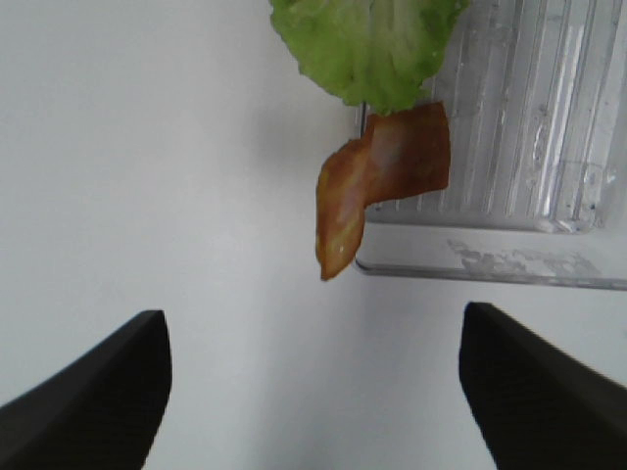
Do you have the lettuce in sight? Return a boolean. True
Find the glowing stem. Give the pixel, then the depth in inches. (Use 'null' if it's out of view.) null
